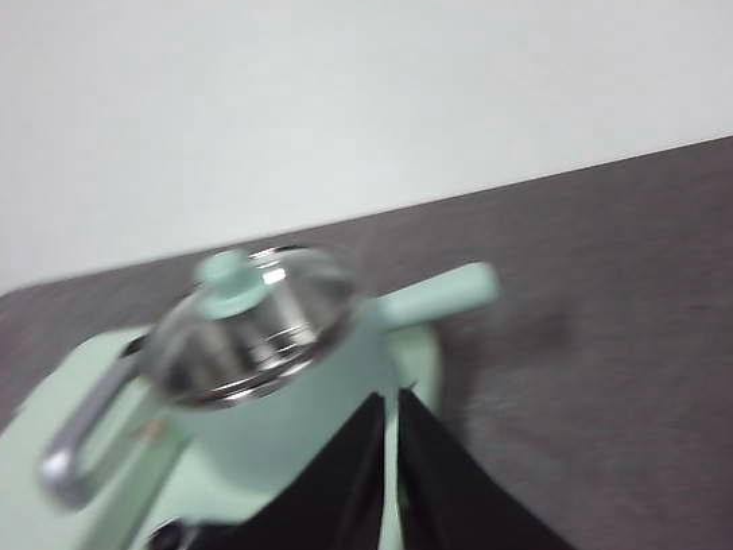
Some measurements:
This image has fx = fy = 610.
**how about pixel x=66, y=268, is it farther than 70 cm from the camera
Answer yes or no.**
Yes

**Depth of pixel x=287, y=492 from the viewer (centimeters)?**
8.5 cm

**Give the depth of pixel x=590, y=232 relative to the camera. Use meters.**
0.614 m

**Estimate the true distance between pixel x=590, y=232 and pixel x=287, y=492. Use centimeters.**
58.5 cm

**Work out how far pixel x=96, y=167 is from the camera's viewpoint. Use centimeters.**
88.9 cm

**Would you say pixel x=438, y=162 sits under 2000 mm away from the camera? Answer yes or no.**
Yes

